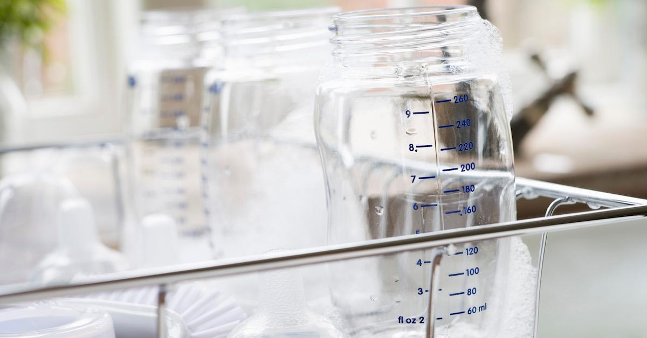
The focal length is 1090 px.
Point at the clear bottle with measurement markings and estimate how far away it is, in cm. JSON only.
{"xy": [171, 122], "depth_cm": 54.3}
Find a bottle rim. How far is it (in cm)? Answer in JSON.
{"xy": [404, 12], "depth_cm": 35.9}
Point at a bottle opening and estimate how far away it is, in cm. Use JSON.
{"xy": [405, 34], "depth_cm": 35.6}
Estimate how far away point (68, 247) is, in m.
0.46
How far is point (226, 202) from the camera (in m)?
0.47
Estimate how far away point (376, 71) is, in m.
0.36
